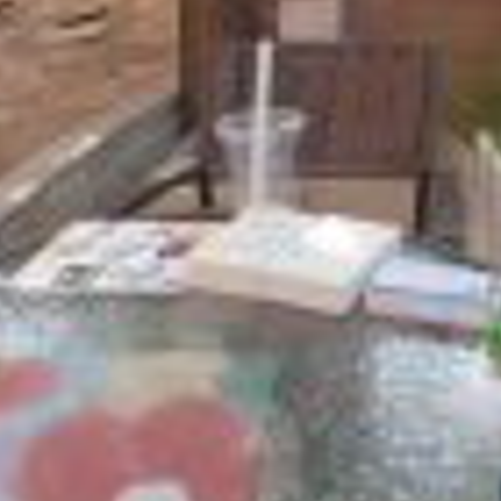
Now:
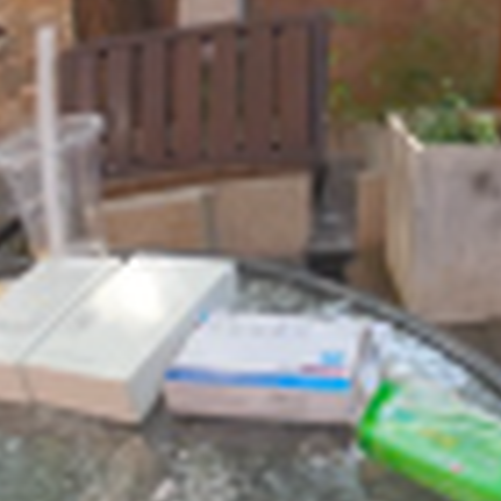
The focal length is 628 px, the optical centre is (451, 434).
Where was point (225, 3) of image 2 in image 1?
[325, 12]
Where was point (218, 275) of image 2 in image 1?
[390, 236]
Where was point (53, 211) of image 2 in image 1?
[258, 178]
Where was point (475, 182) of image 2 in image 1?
out of view
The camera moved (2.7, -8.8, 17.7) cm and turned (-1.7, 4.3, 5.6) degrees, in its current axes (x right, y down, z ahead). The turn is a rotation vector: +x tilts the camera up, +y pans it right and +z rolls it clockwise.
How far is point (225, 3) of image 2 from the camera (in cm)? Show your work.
Match in image 1: (325, 12)
Lens distortion: too large to triangulate
Estimated depth: about 222.0 cm
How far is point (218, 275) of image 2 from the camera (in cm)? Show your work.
Match in image 1: (390, 236)
Lens distortion: too large to triangulate
Estimated depth: about 34.1 cm
